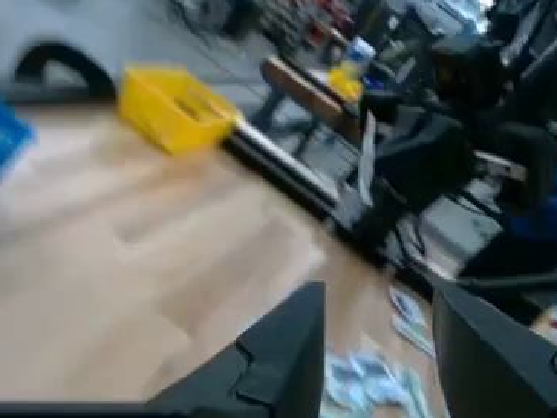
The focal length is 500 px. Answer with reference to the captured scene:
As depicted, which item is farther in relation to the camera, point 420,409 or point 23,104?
point 23,104

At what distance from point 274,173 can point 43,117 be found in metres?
0.32

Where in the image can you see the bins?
[178,107]

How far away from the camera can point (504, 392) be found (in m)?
0.07

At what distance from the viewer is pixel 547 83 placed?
1.239 ft

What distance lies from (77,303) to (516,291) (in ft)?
1.89

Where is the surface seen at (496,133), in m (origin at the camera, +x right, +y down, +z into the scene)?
(0.162, -0.056, 0.355)

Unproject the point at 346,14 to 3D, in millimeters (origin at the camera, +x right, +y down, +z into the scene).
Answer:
(666, -1872, 4803)

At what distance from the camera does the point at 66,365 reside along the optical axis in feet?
1.01

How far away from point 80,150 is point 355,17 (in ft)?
15.41

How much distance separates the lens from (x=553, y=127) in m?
0.39

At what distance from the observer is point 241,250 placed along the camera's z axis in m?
0.54

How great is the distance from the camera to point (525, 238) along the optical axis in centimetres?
199.6

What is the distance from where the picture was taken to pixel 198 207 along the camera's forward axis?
0.57m

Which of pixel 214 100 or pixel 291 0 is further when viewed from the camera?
pixel 291 0

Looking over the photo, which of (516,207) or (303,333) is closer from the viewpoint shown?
(303,333)

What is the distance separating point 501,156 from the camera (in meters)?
0.36

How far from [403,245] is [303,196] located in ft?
0.55
